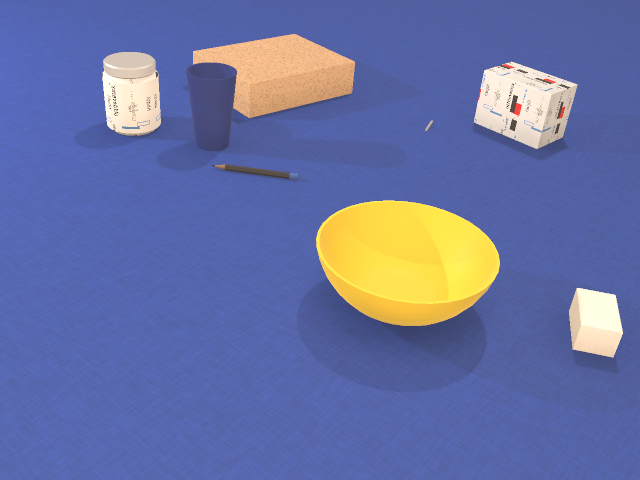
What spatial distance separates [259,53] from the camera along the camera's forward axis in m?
1.132

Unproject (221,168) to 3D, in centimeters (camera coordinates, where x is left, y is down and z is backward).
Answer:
(12.6, -9.2, -90.5)

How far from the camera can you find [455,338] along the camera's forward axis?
662 millimetres

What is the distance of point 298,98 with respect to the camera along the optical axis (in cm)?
109.2

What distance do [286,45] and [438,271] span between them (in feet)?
1.958

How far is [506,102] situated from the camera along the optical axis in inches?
40.96

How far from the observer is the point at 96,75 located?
1148mm

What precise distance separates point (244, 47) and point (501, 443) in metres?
0.805

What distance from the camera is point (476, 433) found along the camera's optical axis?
56.6 centimetres

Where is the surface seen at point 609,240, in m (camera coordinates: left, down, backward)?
(-0.340, 0.001, -0.830)

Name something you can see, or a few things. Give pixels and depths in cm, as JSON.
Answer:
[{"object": "box", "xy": [282, 73], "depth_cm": 106.3}]

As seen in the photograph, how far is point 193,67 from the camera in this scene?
0.925 m

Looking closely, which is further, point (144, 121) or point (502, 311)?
point (144, 121)

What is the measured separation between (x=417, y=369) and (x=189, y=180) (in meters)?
0.403

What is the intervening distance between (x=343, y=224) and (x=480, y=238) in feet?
0.454

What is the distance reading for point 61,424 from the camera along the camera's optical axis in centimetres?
54.3

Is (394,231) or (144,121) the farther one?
(144,121)

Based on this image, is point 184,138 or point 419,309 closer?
point 419,309
